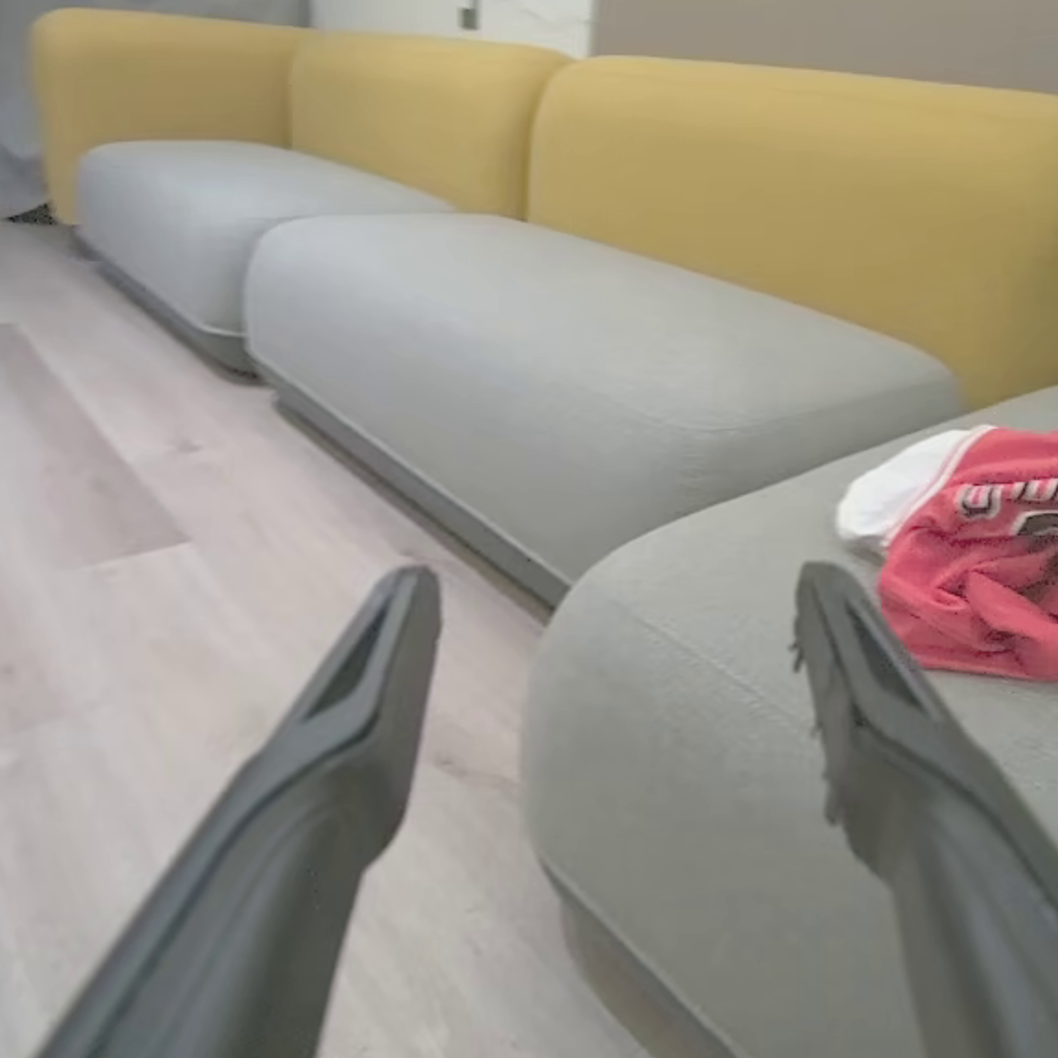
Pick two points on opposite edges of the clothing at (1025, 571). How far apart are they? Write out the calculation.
Actual size ≈ 14.1 cm
Endpoints: (1024, 677), (1028, 433)
Size in pixels = sqrt((1028 - 1024)^2 + (677 - 433)^2) = 244 px
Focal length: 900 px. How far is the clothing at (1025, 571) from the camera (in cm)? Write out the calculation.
Distance from the camera = focal length * actual size / size in pixels = 900 * 14.1 / 244 = 52.0 cm
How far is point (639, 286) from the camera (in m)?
1.306
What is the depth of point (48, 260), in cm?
255.0
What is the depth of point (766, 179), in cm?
147.9
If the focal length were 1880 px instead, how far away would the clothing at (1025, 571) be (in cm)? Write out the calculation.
Distance from the camera = focal length * actual size / size in pixels = 1880 * 14.1 / 244 = 108.6 cm
